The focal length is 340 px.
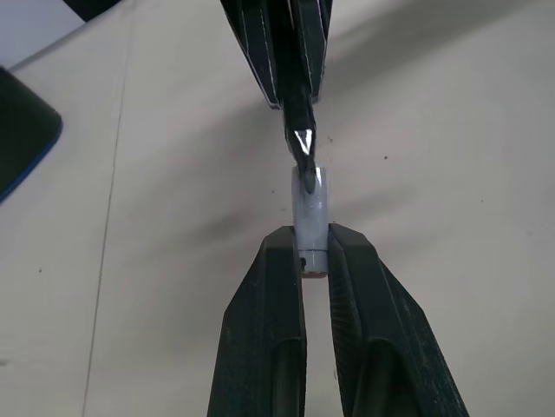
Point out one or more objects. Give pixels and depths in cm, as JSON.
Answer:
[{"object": "cap", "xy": [310, 214], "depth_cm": 9.3}]

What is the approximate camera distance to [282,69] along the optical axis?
9.3 cm

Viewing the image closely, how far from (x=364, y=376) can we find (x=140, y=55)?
0.424m

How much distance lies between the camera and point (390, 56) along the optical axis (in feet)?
0.763

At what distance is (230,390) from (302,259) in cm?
4.2

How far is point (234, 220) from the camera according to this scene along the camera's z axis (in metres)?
0.208

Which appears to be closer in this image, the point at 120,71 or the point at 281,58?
the point at 281,58

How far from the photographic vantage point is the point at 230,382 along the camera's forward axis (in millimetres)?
56

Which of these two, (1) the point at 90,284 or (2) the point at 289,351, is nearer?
(2) the point at 289,351

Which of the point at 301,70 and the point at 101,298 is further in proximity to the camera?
the point at 101,298

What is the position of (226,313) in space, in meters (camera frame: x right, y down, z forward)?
(-0.010, 0.020, 0.068)

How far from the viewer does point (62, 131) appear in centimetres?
37.6

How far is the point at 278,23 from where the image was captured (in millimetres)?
95

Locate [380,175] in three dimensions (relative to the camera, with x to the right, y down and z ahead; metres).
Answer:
(0.057, -0.019, 0.190)

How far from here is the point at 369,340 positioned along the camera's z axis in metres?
0.059

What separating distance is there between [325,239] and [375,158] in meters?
0.120

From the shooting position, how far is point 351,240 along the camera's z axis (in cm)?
8.1
